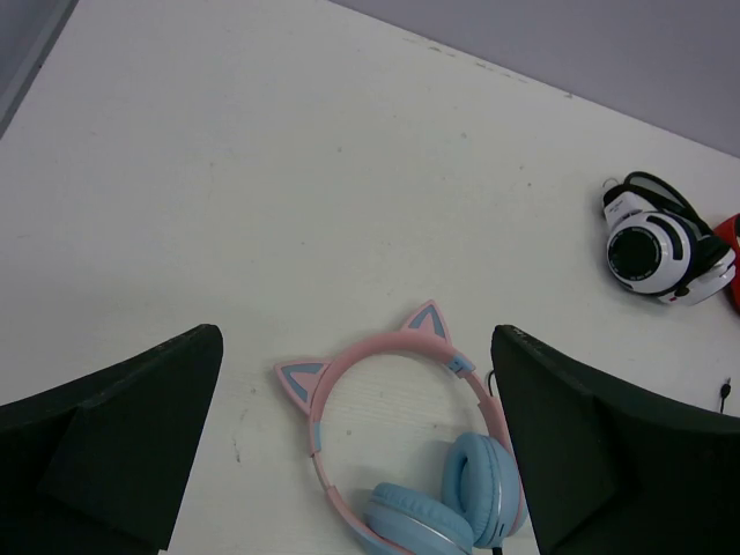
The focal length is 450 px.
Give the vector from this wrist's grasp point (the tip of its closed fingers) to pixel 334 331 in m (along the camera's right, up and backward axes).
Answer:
(-0.031, -0.029, -0.285)

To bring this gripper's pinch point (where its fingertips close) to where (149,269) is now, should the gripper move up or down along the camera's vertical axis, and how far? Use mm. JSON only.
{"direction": "up", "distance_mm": 29}

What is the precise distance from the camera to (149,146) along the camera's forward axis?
17.42 inches

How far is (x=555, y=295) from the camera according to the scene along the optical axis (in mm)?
537

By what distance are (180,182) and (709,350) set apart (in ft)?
2.204

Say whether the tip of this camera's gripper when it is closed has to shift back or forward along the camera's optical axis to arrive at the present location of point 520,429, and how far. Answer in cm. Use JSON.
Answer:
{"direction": "back", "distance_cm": 2.8}

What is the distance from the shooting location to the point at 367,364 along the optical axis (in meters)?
0.433

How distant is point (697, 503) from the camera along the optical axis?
5.9 cm

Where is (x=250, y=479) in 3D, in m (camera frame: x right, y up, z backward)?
(-0.100, -0.159, -0.366)

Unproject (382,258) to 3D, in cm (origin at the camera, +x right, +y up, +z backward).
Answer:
(1.0, 2.7, -48.1)

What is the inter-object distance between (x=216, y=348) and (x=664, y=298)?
0.580 meters

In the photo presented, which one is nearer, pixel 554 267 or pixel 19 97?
pixel 19 97

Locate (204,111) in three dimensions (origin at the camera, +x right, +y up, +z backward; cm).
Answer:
(-18.0, 18.3, -47.7)

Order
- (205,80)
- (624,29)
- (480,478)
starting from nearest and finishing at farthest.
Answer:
(480,478) → (205,80) → (624,29)

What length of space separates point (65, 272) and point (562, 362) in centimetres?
41.0

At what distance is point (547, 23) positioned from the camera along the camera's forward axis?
0.601 meters

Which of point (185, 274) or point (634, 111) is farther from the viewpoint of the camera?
point (634, 111)

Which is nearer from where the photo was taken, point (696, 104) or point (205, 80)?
point (205, 80)

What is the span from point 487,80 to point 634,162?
0.259 meters

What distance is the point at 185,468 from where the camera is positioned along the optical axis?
0.403 feet

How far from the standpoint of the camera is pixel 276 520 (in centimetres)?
36.1

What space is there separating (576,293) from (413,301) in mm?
220

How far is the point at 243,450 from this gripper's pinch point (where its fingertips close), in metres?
0.273

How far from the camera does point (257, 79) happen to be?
51.4 cm

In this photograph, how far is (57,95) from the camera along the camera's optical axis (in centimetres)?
43.1

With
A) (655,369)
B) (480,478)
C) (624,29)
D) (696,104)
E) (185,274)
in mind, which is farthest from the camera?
(696,104)

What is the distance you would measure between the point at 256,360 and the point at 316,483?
0.386ft
